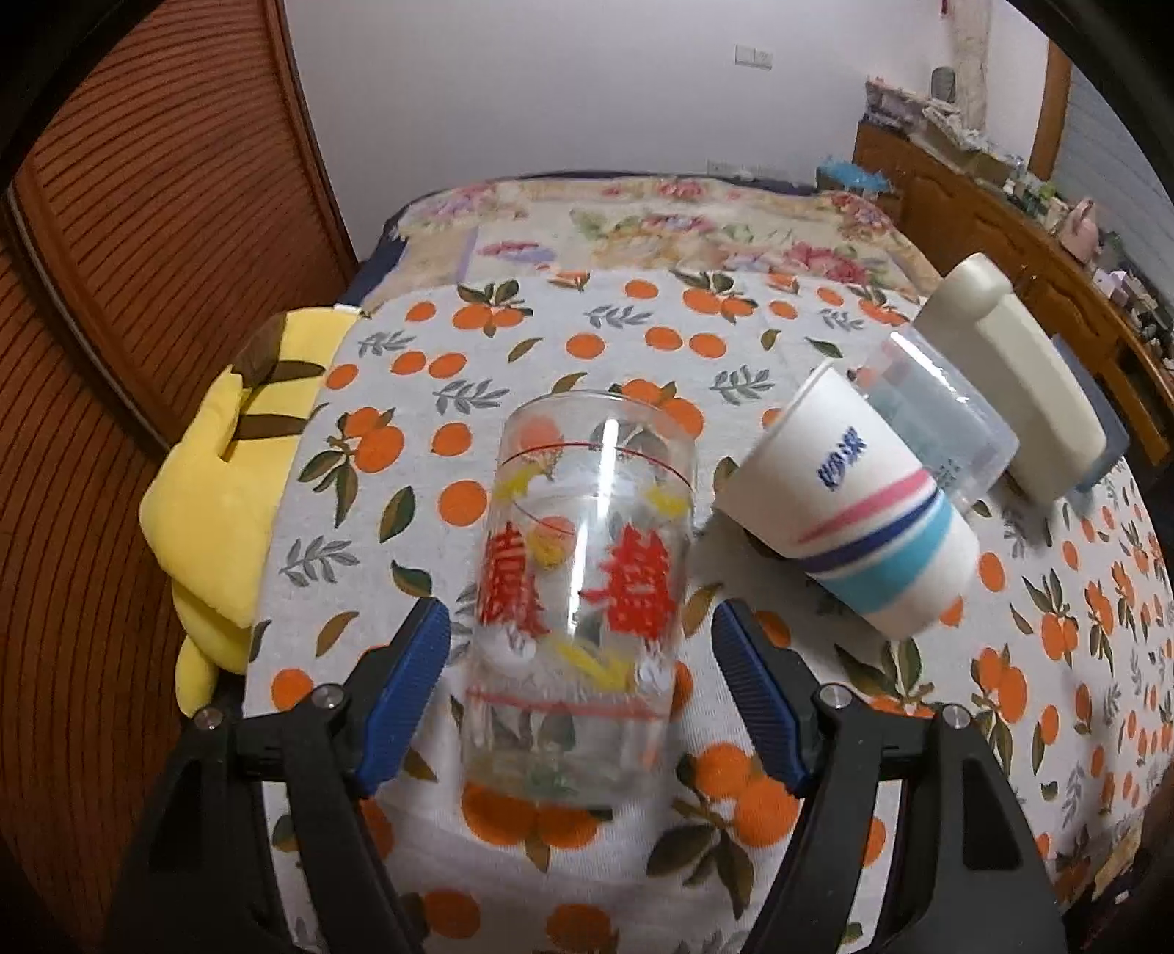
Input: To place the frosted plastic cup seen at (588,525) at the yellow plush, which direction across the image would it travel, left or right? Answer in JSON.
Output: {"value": "left"}
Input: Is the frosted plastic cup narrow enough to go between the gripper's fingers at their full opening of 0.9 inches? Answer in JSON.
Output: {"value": false}
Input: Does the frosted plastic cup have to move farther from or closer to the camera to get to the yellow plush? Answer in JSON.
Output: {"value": "farther"}
